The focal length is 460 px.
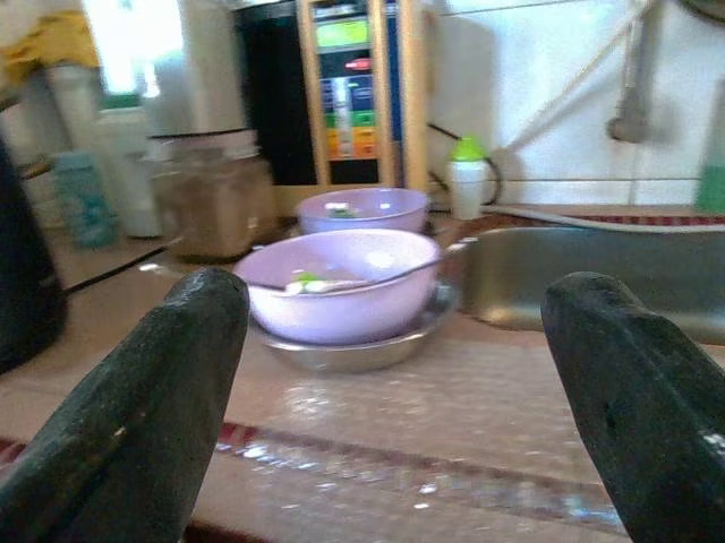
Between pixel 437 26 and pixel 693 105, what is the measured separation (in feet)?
1.188

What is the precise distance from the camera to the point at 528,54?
63.4 centimetres

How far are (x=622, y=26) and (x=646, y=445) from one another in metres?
0.681

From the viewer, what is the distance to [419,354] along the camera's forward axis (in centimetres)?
32.3

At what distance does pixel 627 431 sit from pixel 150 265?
568mm

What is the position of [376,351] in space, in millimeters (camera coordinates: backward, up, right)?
(-295, -52, 8)

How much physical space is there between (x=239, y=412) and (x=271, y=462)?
42 millimetres

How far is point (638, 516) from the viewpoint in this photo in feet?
0.224

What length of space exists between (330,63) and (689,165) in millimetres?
510

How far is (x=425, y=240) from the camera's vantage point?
13.95 inches

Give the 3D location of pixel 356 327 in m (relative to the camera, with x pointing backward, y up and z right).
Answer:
(-0.287, -0.036, -0.005)

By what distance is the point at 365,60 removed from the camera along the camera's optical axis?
53.9 cm

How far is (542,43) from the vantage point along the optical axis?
24.59 inches

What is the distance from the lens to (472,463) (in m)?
0.229

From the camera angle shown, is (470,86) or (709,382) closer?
(709,382)

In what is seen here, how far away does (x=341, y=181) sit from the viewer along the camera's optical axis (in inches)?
23.59

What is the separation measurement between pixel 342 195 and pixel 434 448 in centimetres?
37.1

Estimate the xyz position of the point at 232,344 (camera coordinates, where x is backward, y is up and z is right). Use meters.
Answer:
(-0.094, -0.015, -0.027)

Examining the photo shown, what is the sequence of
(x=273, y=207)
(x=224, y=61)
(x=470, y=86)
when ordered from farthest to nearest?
1. (x=470, y=86)
2. (x=273, y=207)
3. (x=224, y=61)

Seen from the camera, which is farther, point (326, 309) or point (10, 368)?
point (10, 368)

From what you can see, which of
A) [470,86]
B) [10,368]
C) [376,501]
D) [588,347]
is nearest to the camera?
[588,347]

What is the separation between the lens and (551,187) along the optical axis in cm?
68.4
